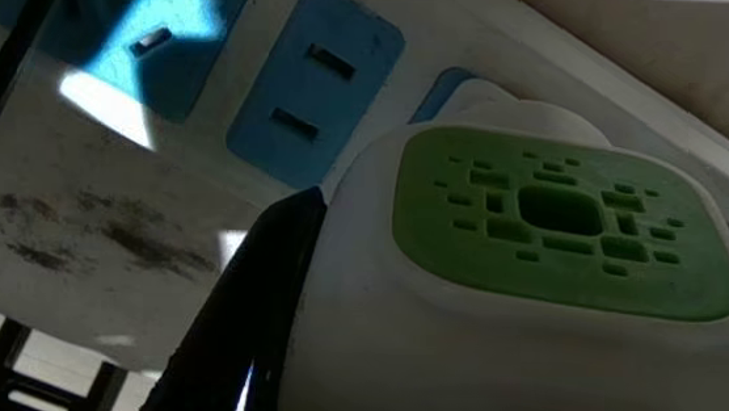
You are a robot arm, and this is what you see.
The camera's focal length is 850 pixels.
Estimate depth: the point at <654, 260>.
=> Approx. 82 mm.
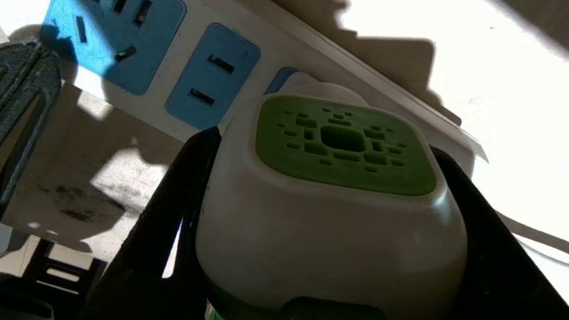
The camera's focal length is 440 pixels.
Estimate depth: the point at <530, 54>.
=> Approx. 170 mm.
